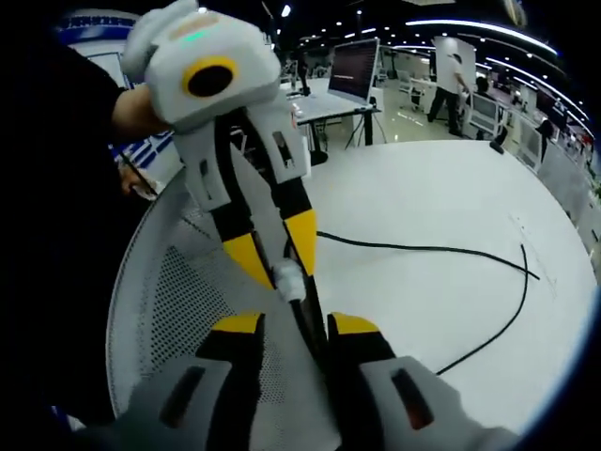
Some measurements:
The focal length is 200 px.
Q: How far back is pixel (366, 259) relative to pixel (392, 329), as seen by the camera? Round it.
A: approximately 9 cm
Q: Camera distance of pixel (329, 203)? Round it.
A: approximately 45 cm
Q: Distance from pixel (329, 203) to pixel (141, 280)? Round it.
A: approximately 39 cm
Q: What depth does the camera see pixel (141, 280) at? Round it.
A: approximately 12 cm
